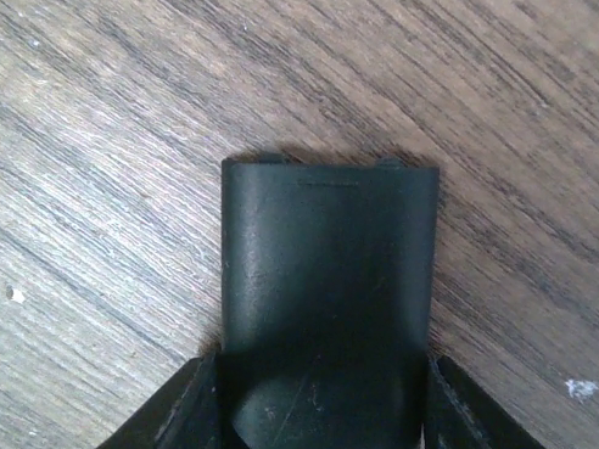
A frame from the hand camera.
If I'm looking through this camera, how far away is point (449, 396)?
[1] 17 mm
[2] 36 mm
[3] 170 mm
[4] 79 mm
[4]
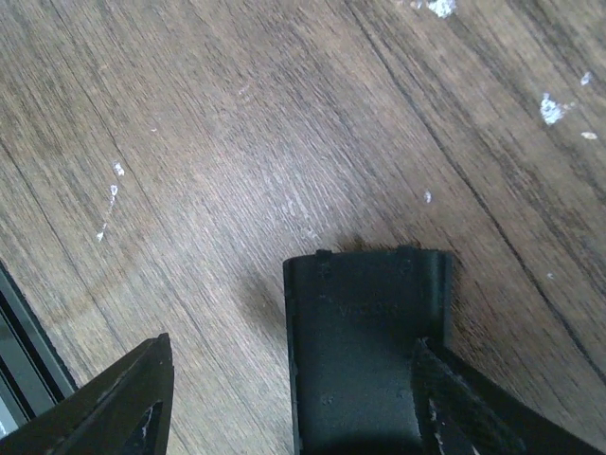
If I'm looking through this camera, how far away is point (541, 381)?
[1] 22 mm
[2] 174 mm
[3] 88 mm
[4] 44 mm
[3]
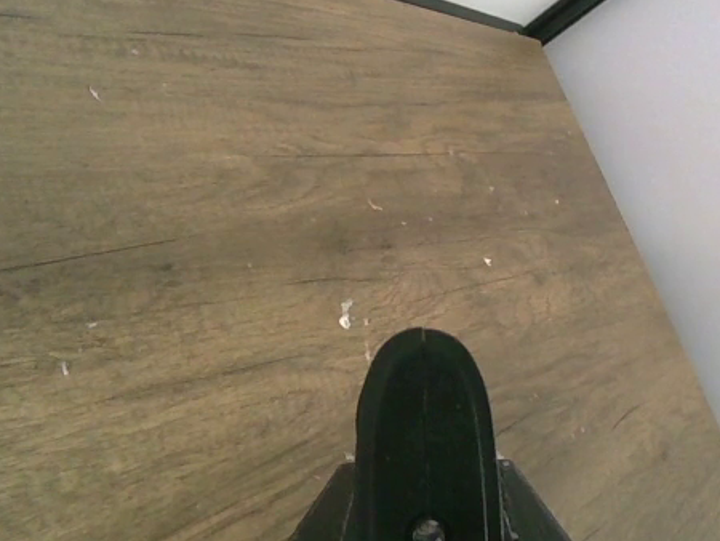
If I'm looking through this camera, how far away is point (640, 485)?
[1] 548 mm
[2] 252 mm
[1]
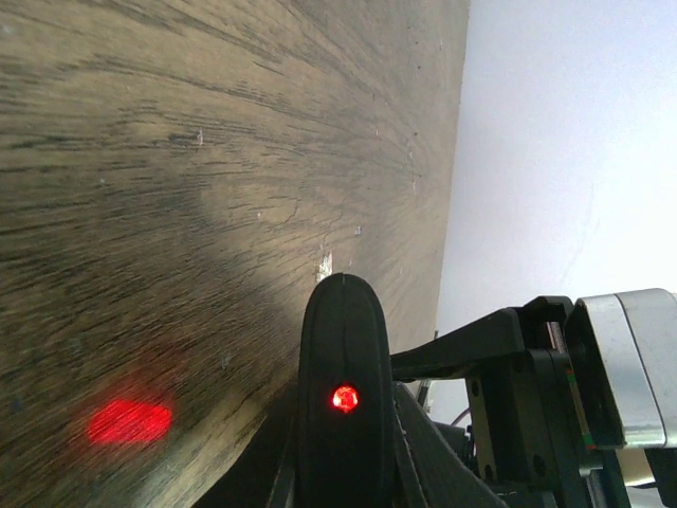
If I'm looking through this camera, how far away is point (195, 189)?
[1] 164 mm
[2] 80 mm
[2]
